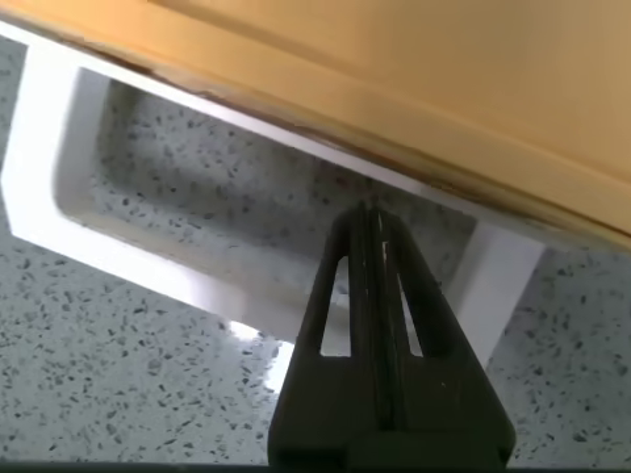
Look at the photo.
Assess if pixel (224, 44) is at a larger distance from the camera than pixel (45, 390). nope
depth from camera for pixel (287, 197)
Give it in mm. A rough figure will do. roughly 157 mm
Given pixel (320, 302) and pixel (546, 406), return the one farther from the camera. pixel (546, 406)
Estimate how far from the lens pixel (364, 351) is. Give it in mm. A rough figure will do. roughly 75 mm
